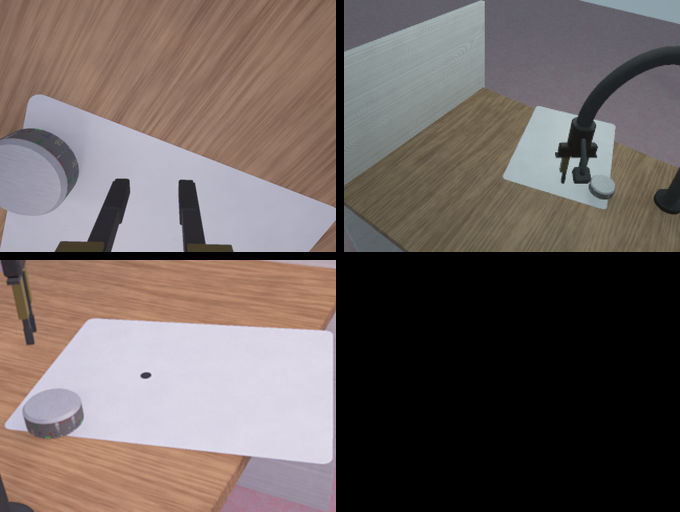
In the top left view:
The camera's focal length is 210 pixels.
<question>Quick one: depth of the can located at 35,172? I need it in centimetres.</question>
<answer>Depth: 19.4 cm.</answer>
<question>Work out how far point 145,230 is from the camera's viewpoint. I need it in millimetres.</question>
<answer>It's 258 mm away.</answer>
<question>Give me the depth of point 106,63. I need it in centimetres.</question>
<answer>Roughly 19.6 cm.</answer>
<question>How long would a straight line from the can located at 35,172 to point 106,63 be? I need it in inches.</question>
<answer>Estimated: 4.7 in.</answer>
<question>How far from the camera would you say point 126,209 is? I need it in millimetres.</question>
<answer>Around 249 mm.</answer>
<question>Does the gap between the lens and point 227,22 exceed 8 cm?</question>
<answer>yes</answer>
